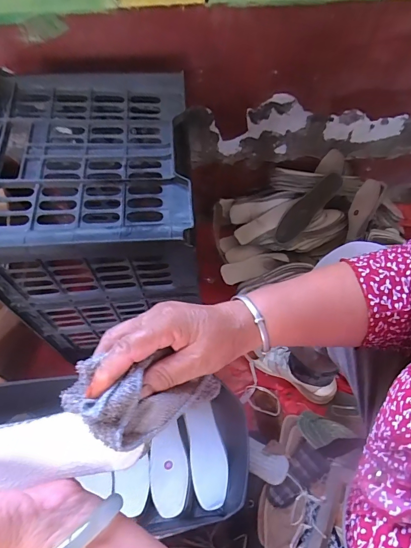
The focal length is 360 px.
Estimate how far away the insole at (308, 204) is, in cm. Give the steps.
Endpoints: (337, 173), (276, 242)
Physical size ≈ 23.9 cm
Size in pixels = √((337 − 276)² + (242 − 173)²) = 92 px
Depth = focal length × physical size / size in pixels = 360 × 23.9 / 92 = 93.5 cm
